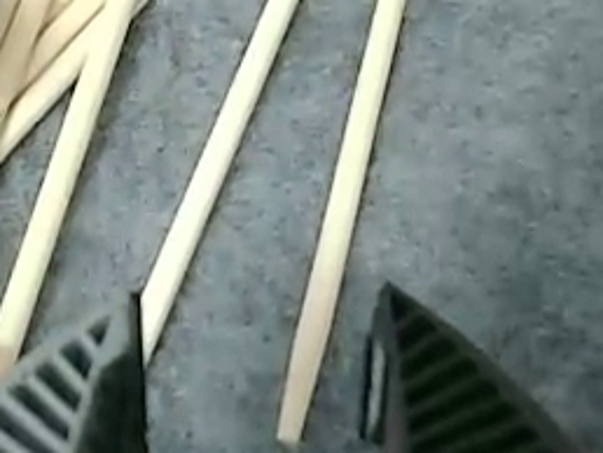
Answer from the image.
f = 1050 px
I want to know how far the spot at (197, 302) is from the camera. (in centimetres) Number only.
19.0
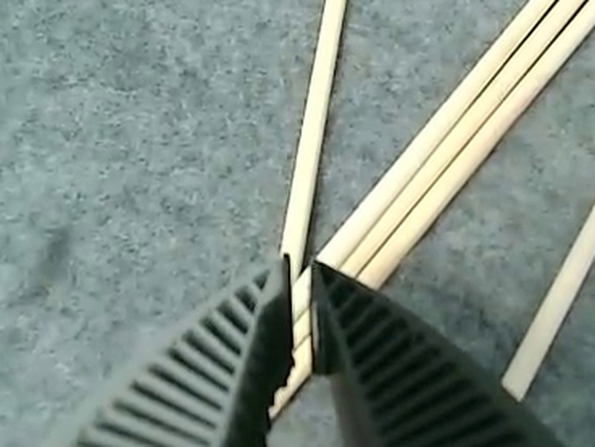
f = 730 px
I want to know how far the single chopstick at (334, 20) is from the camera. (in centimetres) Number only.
19.6
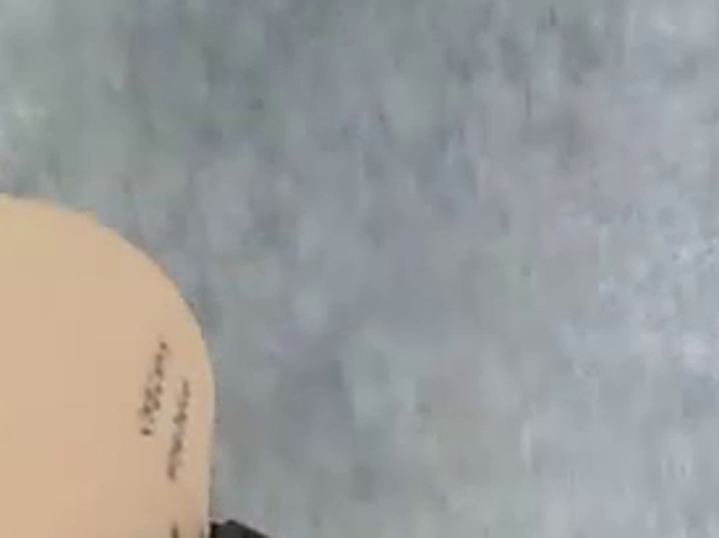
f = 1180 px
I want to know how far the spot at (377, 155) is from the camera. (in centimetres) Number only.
27.5
